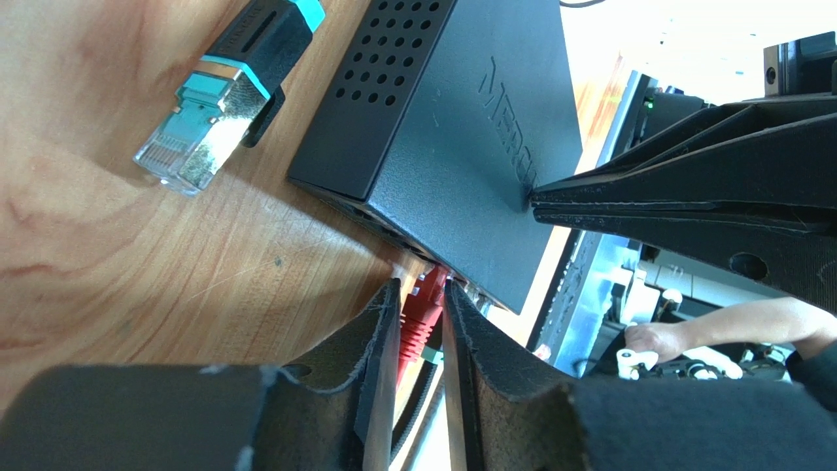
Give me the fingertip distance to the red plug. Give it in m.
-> 0.004 m
